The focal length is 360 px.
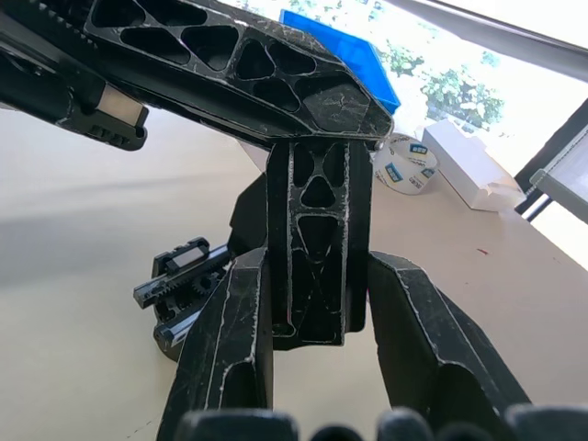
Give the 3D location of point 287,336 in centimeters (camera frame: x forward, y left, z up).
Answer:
(9.7, 0.2, -3.2)

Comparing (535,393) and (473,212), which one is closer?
(535,393)

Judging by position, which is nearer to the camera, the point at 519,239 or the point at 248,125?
the point at 248,125

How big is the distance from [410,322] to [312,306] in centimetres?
3.3

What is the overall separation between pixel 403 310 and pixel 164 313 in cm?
17.9

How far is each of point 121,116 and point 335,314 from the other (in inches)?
3.41

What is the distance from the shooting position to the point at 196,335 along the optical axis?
6.3cm

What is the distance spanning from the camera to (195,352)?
0.061 m

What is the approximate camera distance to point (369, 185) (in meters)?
0.092

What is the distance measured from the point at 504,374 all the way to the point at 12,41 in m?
0.118

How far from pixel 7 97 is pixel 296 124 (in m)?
0.073

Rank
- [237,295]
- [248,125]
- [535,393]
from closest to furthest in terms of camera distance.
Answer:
[237,295] < [248,125] < [535,393]

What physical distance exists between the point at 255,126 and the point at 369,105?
0.029 metres

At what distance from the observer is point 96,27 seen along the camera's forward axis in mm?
82

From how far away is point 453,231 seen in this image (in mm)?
451

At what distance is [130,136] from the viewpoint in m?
0.119

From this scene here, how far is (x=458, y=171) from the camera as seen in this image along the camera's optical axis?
0.518 meters

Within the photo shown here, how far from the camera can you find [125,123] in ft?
0.368

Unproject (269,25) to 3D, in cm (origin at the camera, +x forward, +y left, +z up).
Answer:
(8.7, 0.6, 4.8)

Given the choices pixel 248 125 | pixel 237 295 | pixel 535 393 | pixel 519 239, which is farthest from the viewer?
pixel 519 239

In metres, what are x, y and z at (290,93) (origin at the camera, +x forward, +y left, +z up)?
(0.085, 0.001, 0.030)

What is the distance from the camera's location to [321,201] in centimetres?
9.2

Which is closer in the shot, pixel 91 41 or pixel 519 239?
pixel 91 41
